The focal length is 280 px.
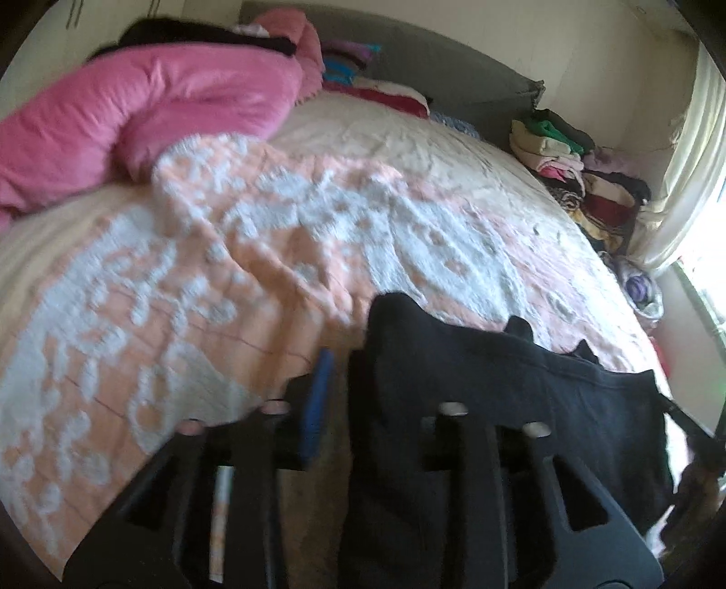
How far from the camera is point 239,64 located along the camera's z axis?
1.027 feet

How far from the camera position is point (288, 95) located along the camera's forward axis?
426 millimetres

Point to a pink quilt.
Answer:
(136,113)

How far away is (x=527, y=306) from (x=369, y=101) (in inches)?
51.93

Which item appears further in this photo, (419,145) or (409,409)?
(419,145)

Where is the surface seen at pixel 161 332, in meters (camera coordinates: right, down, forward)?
(-0.126, 0.027, 0.141)

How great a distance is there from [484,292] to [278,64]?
0.564 metres

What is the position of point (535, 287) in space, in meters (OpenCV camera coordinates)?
(0.234, -0.001, 0.327)

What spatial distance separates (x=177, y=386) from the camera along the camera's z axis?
0.124 m

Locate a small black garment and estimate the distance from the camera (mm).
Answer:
[522, 399], 158 mm

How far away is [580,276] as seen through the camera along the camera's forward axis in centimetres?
45.1

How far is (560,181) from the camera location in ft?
3.792

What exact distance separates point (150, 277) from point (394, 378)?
18.2 centimetres

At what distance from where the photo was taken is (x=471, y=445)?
0.060 meters

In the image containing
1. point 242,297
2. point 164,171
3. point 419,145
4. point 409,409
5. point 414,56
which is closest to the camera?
point 409,409

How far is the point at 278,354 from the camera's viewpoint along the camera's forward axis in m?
0.155

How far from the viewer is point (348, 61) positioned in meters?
1.153

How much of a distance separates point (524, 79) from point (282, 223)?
2071 millimetres

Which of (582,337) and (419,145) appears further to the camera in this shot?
(419,145)
